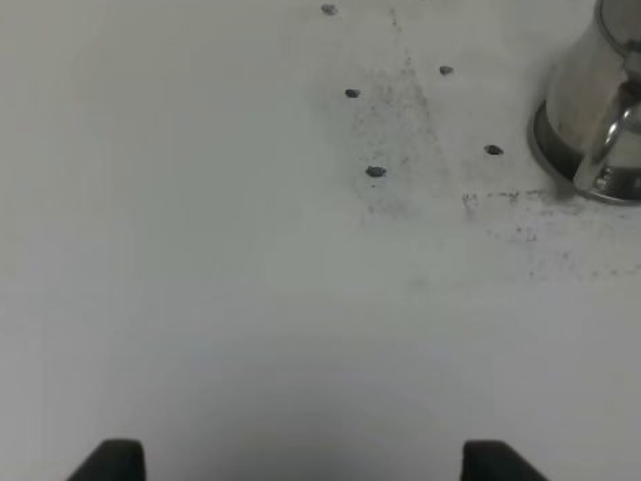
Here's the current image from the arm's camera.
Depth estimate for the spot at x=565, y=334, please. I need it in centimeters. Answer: Roughly 34.0 cm from the viewpoint.
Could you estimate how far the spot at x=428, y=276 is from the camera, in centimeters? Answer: Estimated at 35.4 cm.
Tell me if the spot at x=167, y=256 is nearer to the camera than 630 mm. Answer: yes
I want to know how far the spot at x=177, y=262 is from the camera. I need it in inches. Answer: Depth: 13.9 in.
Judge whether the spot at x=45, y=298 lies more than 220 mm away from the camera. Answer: yes
